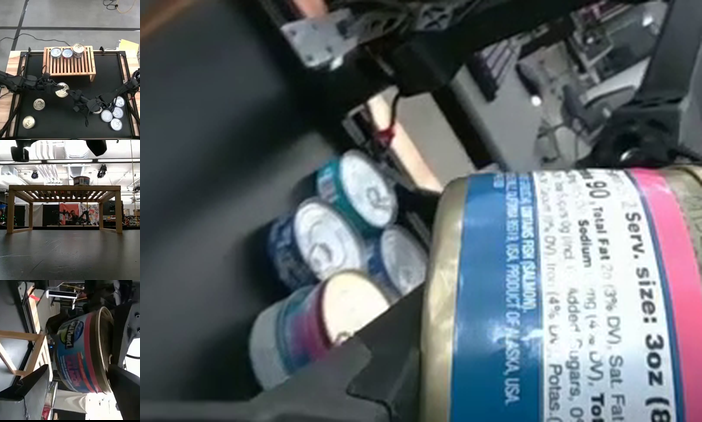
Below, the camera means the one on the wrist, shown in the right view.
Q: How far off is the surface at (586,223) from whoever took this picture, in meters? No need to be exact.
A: 0.08
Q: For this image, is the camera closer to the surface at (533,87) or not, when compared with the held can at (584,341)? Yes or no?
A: No
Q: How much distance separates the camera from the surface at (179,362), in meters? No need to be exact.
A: 0.37
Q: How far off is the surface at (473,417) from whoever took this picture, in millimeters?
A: 68
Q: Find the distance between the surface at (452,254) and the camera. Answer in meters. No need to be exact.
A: 0.08
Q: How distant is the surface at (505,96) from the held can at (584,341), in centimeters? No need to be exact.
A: 112
